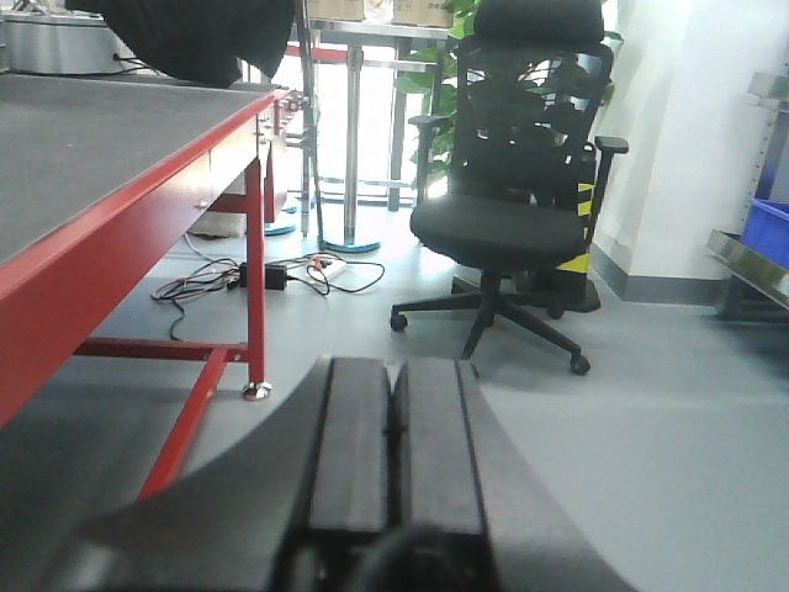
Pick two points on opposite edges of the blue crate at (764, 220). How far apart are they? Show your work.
Physical size ~ 17.5 cm
Edge pixels: (764, 200), (764, 255)
Size in pixels = 255 - 200 = 55 px
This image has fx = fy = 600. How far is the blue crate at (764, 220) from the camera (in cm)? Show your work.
Depth = focal length * physical size / size in pixels = 600 * 17.5 / 55 = 190.9 cm
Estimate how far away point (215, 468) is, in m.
0.079
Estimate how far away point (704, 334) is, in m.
2.122
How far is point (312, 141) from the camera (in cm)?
213.4
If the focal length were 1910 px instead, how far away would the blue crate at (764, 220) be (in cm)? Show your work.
Depth = focal length * physical size / size in pixels = 1910 * 17.5 / 55 = 607.7 cm
